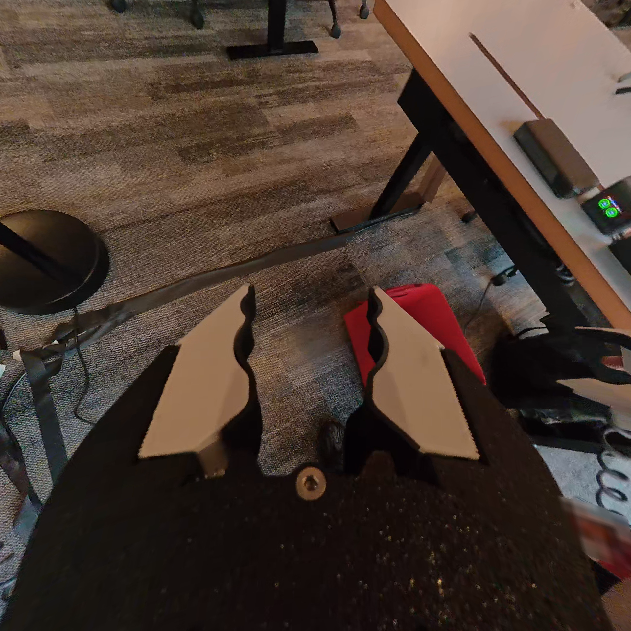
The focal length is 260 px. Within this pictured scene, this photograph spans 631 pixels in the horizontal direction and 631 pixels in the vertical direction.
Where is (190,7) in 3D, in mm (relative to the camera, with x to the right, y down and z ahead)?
(-732, -1811, 1554)

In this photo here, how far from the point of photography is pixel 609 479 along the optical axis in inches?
46.00

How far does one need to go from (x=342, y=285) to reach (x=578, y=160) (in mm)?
809

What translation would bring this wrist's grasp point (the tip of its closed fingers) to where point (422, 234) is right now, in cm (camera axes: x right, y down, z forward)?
(56.2, -41.3, 123.9)

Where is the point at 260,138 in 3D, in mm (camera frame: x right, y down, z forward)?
(-284, -910, 1359)

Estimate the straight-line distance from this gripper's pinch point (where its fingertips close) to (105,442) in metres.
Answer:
0.112

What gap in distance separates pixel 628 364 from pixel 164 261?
1.244 meters

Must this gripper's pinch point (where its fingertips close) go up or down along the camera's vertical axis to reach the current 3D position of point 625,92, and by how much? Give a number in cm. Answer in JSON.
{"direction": "up", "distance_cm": 52.9}

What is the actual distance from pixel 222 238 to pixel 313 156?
2.279ft

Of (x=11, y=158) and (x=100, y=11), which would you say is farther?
(x=100, y=11)

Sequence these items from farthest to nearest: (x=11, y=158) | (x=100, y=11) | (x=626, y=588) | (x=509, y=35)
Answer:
(x=100, y=11), (x=11, y=158), (x=509, y=35), (x=626, y=588)

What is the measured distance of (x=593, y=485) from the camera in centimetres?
114.7

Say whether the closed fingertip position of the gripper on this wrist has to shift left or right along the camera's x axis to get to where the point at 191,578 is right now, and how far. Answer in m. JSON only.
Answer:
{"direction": "left", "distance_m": 0.019}

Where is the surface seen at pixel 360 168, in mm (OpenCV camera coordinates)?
(247, -802, 1444)

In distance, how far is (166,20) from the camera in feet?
4.846

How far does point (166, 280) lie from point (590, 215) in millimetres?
1206

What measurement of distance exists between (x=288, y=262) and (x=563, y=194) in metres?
0.895

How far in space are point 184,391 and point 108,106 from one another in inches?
69.65

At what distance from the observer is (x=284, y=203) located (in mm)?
1262

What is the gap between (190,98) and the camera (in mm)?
1341

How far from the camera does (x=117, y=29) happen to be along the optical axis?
54.29 inches

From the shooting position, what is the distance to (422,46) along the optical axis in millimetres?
534

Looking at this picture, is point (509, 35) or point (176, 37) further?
point (176, 37)

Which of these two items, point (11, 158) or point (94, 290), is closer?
point (94, 290)

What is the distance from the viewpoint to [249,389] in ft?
0.252

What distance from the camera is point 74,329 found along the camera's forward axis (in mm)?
910

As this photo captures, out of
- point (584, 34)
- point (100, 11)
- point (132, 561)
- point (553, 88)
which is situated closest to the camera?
point (132, 561)
